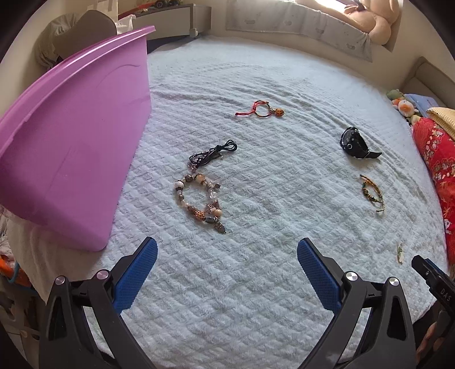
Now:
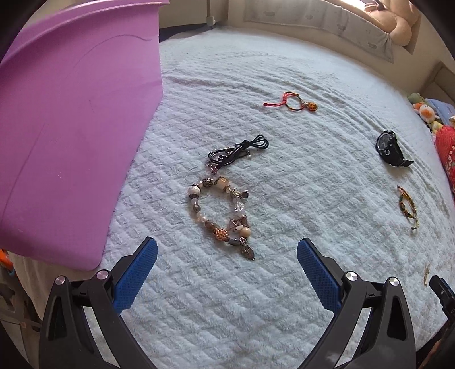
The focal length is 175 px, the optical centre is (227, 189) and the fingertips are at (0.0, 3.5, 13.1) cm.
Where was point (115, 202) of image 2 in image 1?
[118, 197]
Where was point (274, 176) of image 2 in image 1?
[240, 171]
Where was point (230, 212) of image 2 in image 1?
[206, 199]
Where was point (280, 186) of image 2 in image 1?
[245, 178]
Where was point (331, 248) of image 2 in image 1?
[289, 225]
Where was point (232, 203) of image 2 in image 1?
[207, 193]
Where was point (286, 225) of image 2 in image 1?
[249, 207]
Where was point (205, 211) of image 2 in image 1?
[188, 199]
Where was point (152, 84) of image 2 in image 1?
[142, 99]
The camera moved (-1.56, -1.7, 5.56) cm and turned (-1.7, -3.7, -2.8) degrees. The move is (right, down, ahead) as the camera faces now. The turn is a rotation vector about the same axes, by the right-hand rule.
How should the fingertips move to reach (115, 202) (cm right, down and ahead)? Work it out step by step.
In image 1: (118, 197)
Lens distortion: too large to triangulate
Estimated depth ≈ 15.9 cm
Right of the camera ≈ -12.0 cm
Down from the camera ≈ 1.3 cm
Offset = (right, down, depth) − fingertips = (-12.0, 1.3, 15.9) − (0.0, 3.5, 13.1) = (-12.0, -2.2, 2.8) cm
Between the fingers? no
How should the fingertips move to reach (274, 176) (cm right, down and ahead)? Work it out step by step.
In image 1: (240, 171)
Lens distortion: small
Corrected for the turn = (240, 171) rotated by (1.7, 3.7, 2.8) degrees = (252, 167)
Disparity in x = 252 − 274 = -22 px
Pixels from centre = 252 − 227 = 25 px
Depth = (focal length × move right − pixels from centre × move ahead) ÷ disparity = (175 × (-1.56) − 25 × 5.56) ÷ (-22) = (-273 − 139) ÷ (-22) = -412 ÷ (-22) = 18.7 cm
Right of the camera = (x − centre x) × depth ÷ focal length = (274 − 227) × 18.7 ÷ 175 = 5.0 cm
Down from the camera = (y − centre y) × depth ÷ focal length = (176 − 189) × 18.7 ÷ 175 = -1.4 cm
Offset = (right, down, depth) − fingertips = (5.0, -1.4, 18.7) − (0.0, 3.5, 13.1) = (5.0, -4.9, 5.6) cm
Between the fingers? no
